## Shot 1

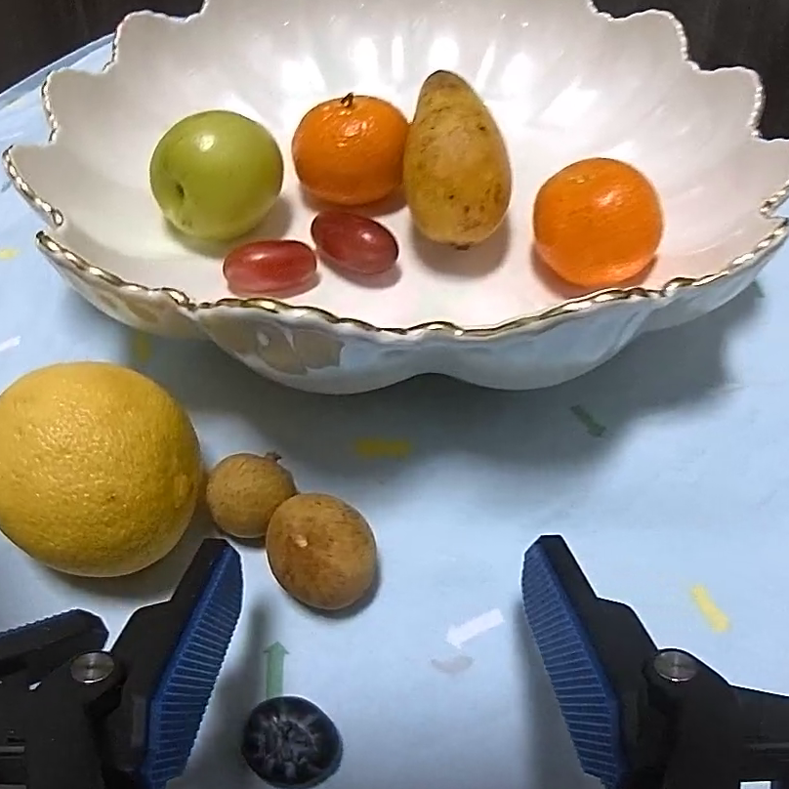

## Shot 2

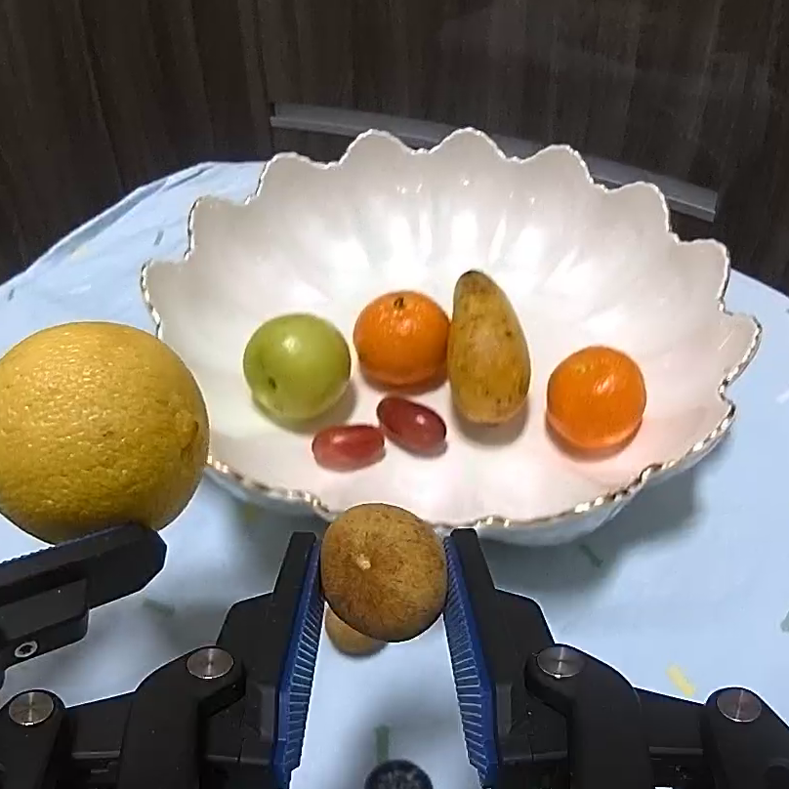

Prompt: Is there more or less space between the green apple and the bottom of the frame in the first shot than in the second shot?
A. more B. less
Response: A

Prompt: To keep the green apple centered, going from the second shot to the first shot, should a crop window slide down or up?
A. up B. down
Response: A

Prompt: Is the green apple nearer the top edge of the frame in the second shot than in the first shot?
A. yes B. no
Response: B

